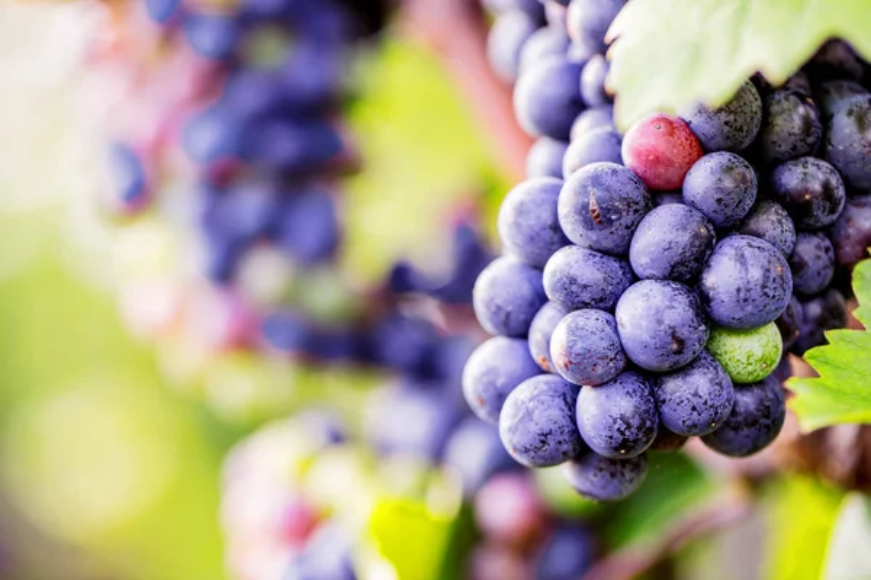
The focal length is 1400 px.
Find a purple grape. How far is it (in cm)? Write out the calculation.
Location: (745, 283)
Endpoints: (714, 321), (774, 247)
Span in the image = √((774 - 714)² + (321 - 247)²) = 95 px
Actual span ≈ 1.4 cm
Distance = focal length × actual span / span in the image = 1400 × 1.4 / 95 = 20.6 cm
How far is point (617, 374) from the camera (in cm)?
21.9
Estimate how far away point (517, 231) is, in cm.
22.8
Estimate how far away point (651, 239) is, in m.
0.214
